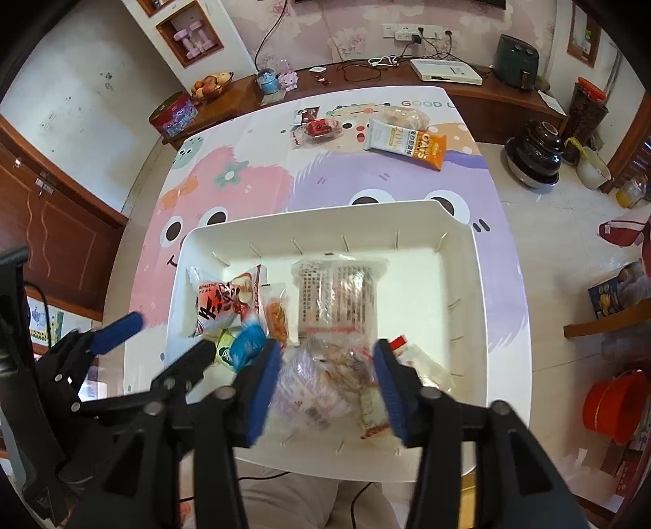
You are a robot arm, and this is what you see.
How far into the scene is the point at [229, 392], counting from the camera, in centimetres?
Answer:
~7.8 centimetres
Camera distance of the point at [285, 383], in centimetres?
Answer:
~21.8 centimetres
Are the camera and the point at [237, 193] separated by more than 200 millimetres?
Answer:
yes
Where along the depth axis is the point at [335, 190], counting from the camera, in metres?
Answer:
~0.340 metres
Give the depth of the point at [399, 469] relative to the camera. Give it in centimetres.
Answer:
~15.9 centimetres
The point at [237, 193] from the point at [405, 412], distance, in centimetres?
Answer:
~41.1 centimetres
